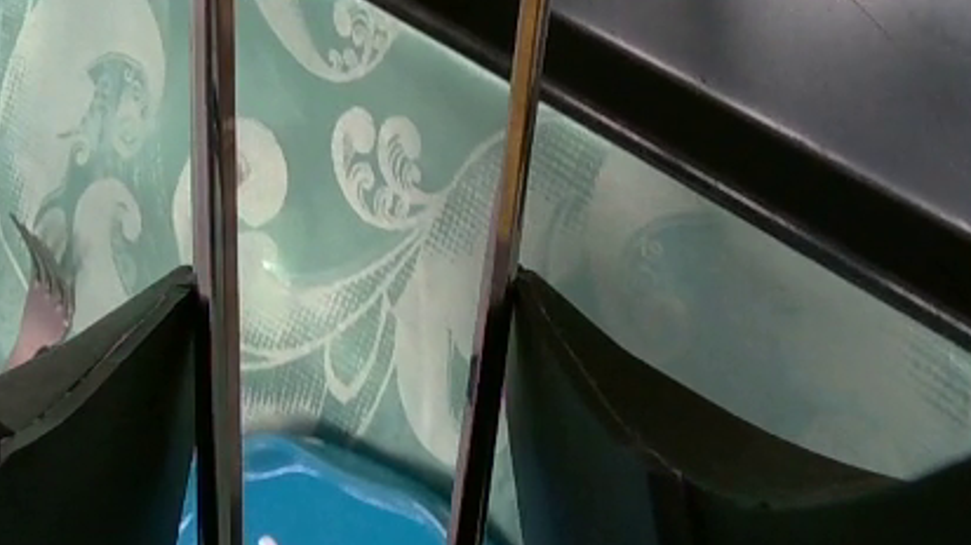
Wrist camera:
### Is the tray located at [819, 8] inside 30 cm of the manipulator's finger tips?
yes

